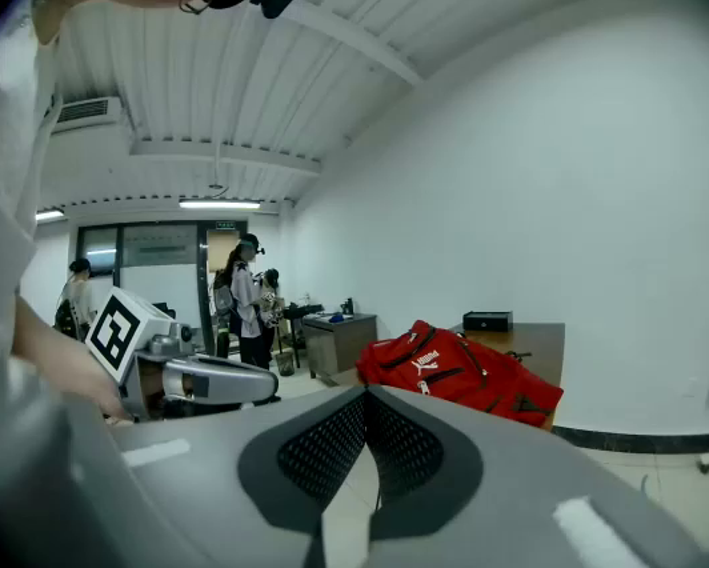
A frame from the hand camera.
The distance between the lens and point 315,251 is 309 cm.
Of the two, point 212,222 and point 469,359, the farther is point 212,222.
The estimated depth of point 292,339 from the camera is 292 cm.
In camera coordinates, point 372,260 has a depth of 198 cm.
